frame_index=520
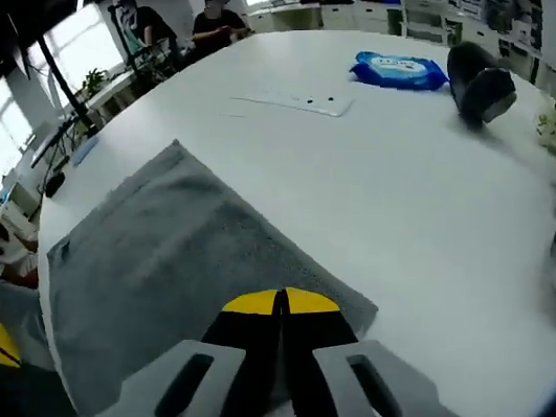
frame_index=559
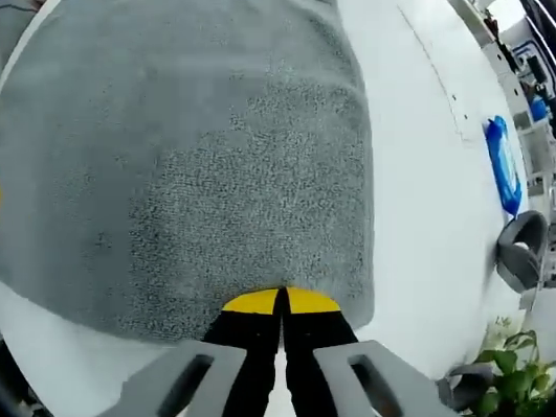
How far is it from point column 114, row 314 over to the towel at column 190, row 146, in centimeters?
approximately 11.3cm
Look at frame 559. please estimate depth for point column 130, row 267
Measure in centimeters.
approximately 10.1cm
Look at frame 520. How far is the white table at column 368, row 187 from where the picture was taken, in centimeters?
approximately 20.4cm
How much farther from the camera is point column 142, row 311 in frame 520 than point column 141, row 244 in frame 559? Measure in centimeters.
6.5cm
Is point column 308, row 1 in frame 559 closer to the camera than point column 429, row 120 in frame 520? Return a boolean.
true
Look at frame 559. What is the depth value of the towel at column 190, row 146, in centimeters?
approximately 11.3cm
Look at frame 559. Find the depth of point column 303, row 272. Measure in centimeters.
approximately 12.6cm
